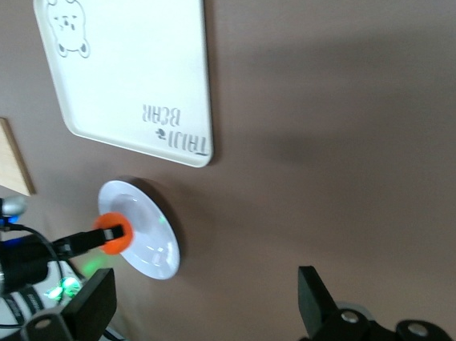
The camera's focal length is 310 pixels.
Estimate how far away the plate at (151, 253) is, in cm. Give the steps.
Physical span ≈ 21.5 cm
Edges: (114, 180), (166, 278)
Apparent span = √((166 - 114)² + (278 - 180)²) = 111 px
Distance from the camera = focal length × physical span / apparent span = 310 × 21.5 / 111 = 60.0 cm
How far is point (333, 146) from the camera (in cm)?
35.1
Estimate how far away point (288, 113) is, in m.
0.368
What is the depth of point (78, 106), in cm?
60.8
